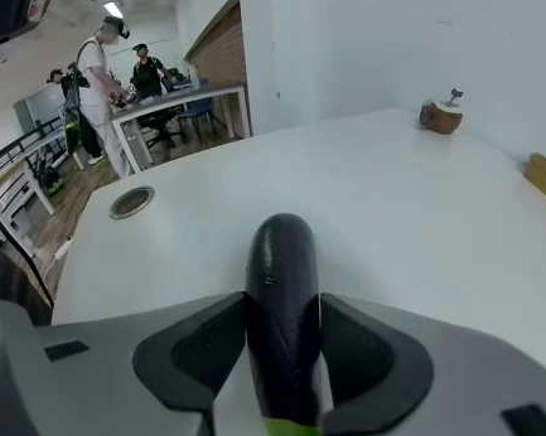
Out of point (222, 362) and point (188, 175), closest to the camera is point (222, 362).
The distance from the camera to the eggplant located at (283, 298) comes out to 0.105 meters.
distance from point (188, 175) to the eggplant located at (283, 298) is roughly 0.228 meters
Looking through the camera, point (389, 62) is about 0.443 meters away.
